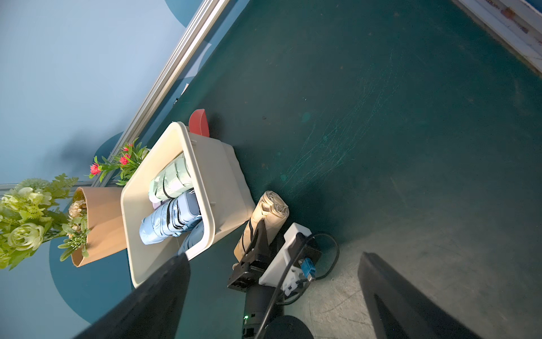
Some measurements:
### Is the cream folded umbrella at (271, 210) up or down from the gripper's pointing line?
Move down.

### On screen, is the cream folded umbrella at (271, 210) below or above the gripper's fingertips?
In the photo, the cream folded umbrella at (271, 210) is above the gripper's fingertips.

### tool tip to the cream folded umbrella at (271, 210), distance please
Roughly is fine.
Close to 248 mm.

